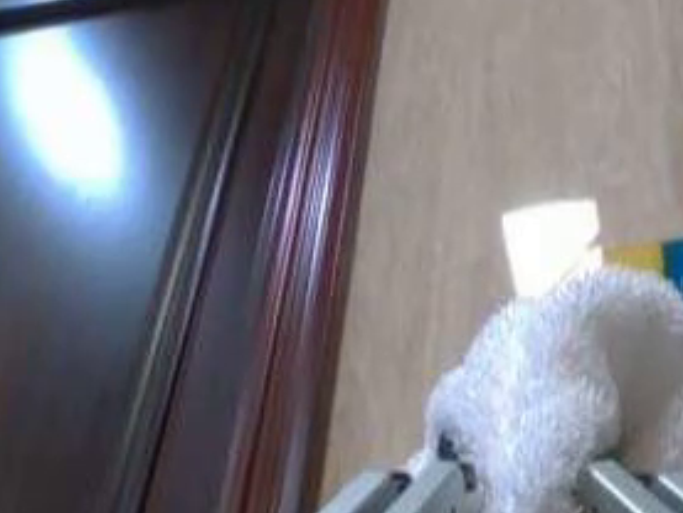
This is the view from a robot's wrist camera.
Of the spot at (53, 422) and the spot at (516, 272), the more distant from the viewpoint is the spot at (53, 422).
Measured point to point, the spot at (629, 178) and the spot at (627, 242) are 45 millimeters apart.
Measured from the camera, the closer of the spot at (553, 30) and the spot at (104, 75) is the spot at (553, 30).
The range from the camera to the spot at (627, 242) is 503 millimeters.
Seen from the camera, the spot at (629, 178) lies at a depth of 531 millimeters.
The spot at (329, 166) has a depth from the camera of 593 millimeters.
